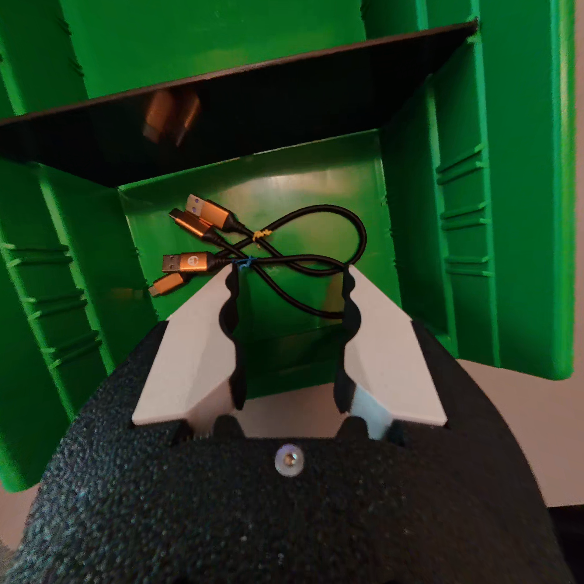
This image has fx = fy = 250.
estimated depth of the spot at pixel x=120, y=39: 15.5 centimeters
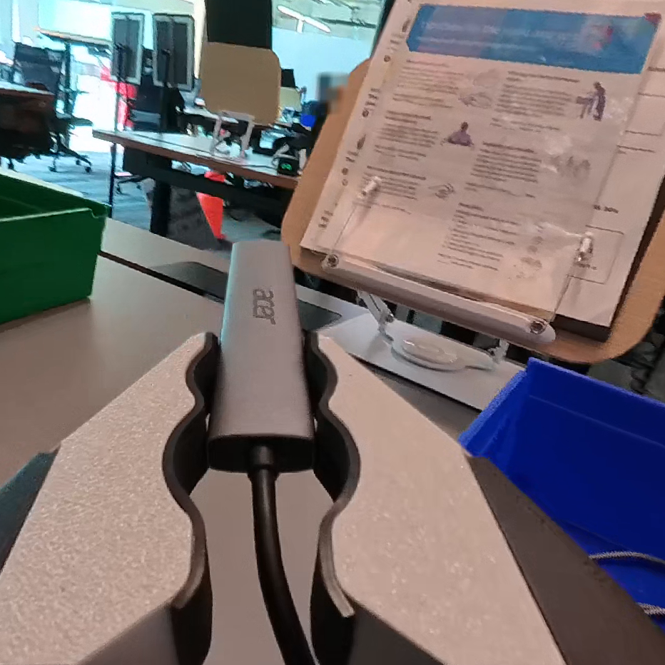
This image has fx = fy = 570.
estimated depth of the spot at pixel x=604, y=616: 7.0 centimeters
